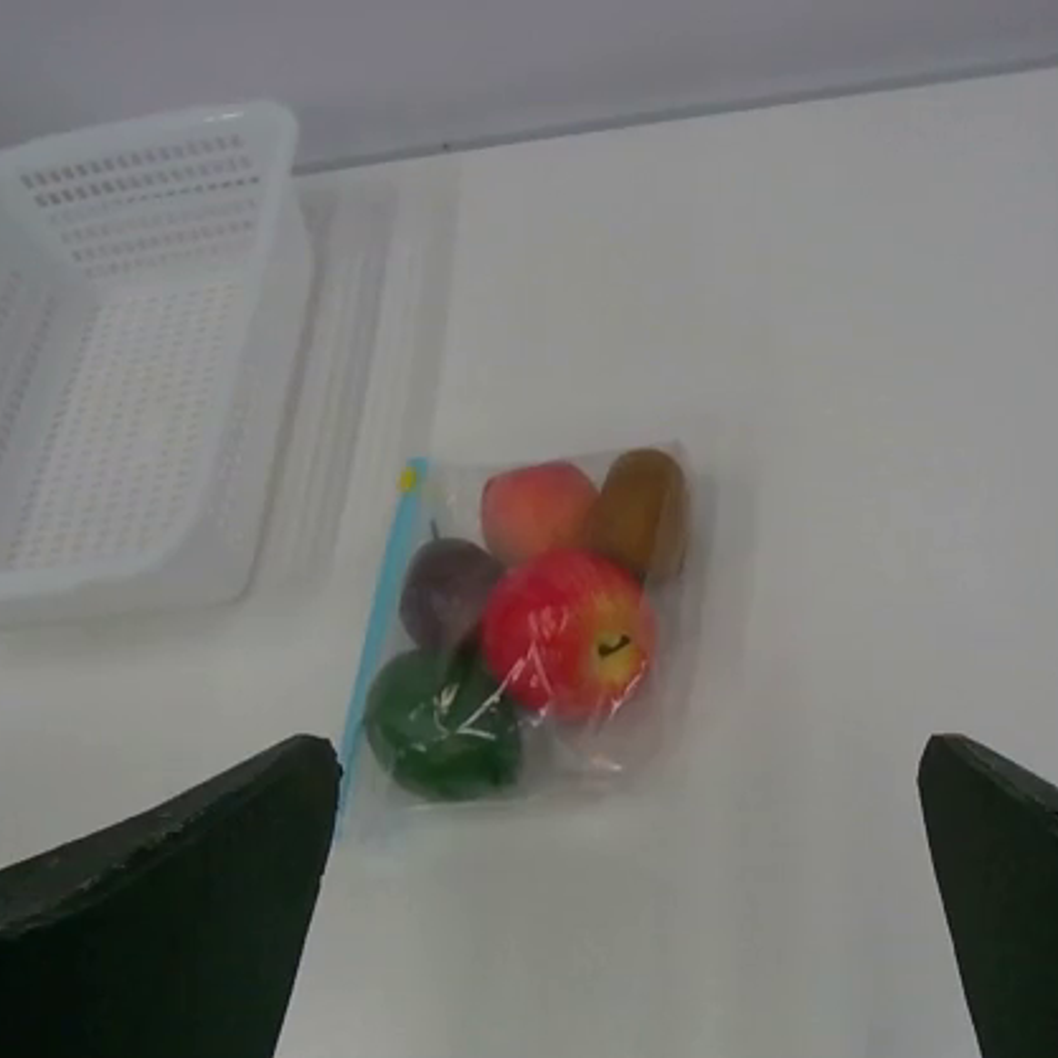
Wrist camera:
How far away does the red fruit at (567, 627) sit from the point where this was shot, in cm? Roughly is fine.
About 45 centimeters

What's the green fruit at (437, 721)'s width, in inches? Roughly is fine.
About 3 inches

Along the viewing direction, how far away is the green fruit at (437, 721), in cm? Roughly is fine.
About 45 centimeters

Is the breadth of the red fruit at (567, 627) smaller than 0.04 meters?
Nope

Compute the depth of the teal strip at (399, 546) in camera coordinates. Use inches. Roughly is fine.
About 22 inches

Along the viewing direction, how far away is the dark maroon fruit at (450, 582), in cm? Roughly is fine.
About 50 centimeters

